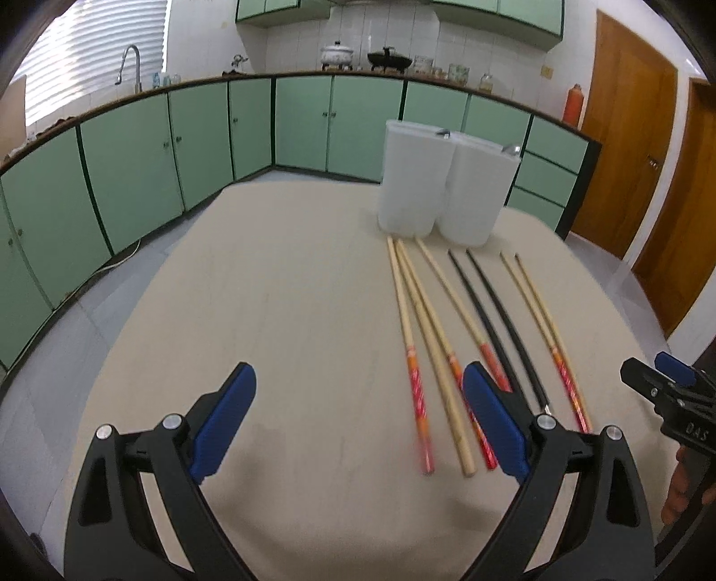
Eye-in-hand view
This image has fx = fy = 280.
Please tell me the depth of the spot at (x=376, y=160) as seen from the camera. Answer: 161.4 centimeters
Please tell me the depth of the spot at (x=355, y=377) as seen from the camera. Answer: 17.5 centimeters
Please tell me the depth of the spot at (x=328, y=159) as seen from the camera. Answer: 173.5 centimeters
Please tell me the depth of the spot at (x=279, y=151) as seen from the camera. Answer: 181.8 centimeters
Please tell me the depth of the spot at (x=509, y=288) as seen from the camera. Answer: 26.1 centimeters
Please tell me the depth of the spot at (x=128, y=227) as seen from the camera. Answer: 95.7 centimeters
